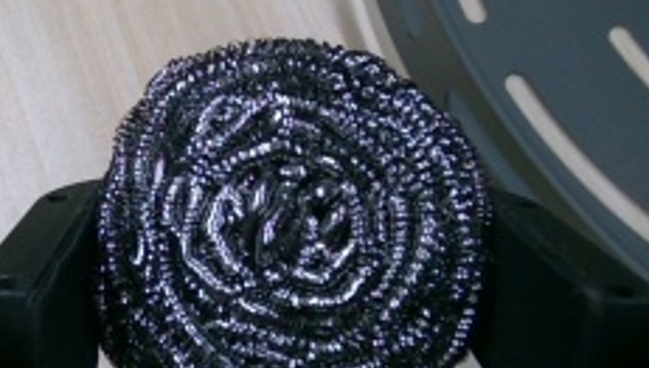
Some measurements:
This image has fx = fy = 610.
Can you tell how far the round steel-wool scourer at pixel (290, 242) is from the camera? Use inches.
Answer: 2.8in.
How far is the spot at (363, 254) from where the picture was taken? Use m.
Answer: 0.072m.
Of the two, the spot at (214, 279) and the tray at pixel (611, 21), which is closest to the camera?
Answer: The spot at (214, 279).
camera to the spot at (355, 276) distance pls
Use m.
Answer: 0.072m.
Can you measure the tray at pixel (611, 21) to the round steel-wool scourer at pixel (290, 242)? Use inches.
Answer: 7.7in.
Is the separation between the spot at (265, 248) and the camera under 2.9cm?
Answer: No.
